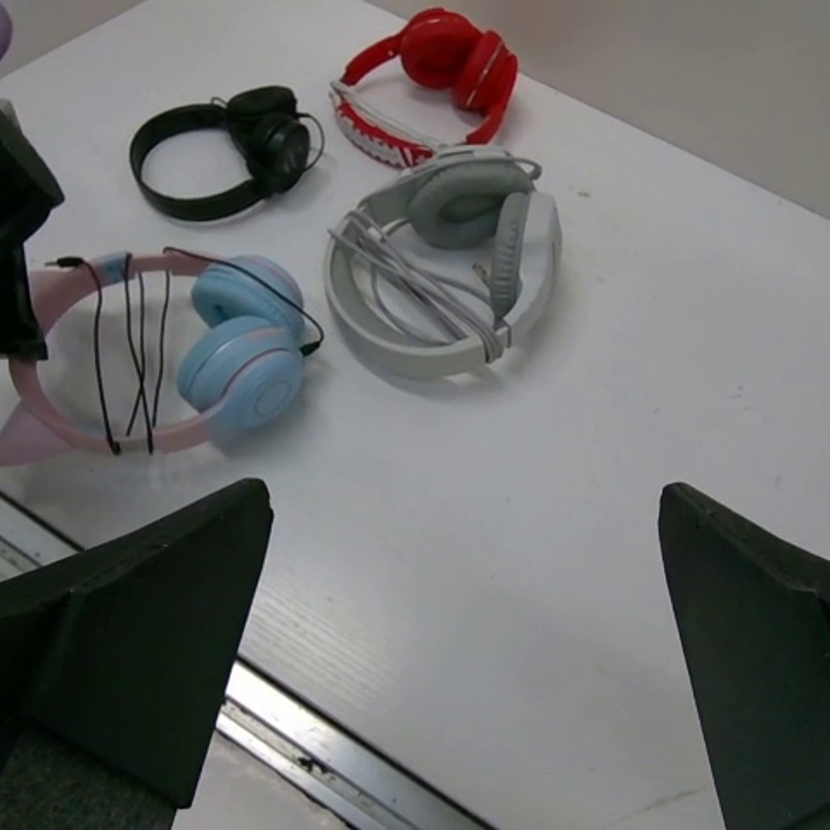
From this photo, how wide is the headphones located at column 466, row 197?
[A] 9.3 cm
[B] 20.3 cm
[B] 20.3 cm
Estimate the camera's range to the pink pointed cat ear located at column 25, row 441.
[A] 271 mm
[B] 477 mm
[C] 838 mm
[B] 477 mm
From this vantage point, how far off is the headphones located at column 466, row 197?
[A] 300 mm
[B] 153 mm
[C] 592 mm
[C] 592 mm
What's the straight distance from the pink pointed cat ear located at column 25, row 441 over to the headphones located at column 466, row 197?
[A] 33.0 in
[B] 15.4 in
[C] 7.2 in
[B] 15.4 in
